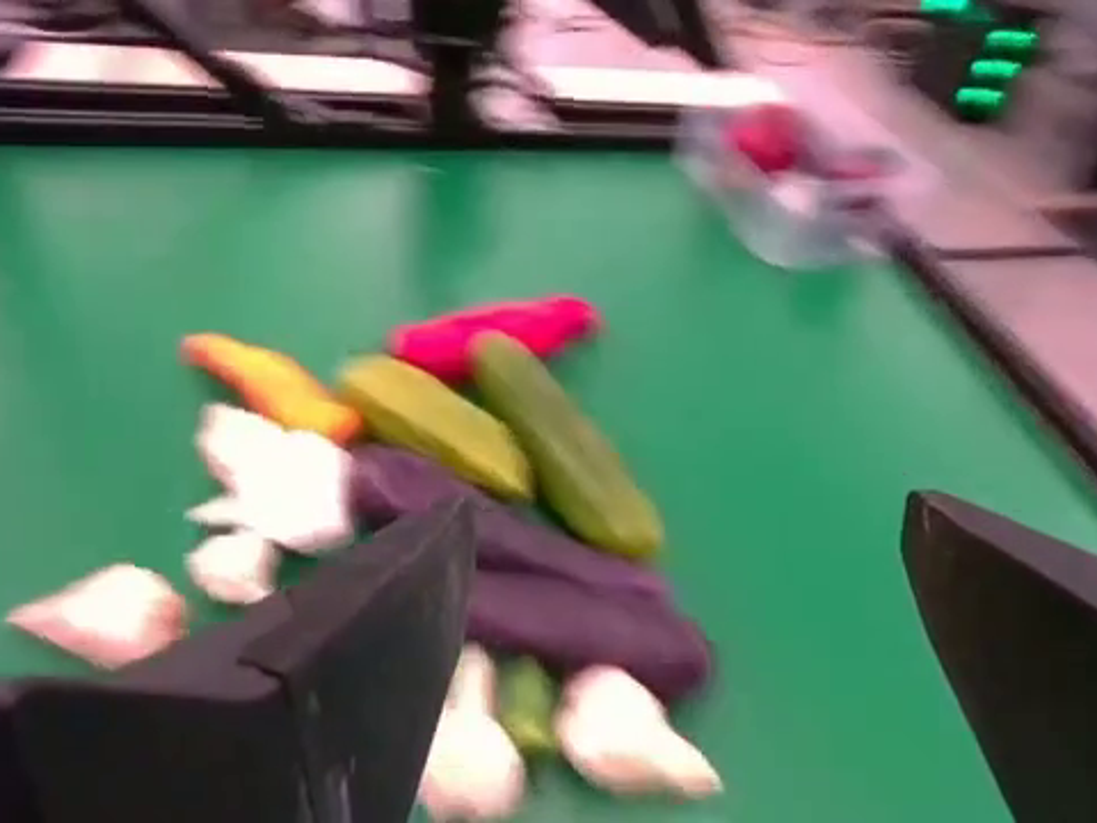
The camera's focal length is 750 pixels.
Suppose the frame were flipped horizontally; would the green cucumber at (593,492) then be rightward of the purple eggplant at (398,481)?
A: yes
B: no
Answer: B: no
To line the green cucumber up horizontally with the purple eggplant in the image, which way should it slide, right or left?
A: left
B: right
Answer: A: left
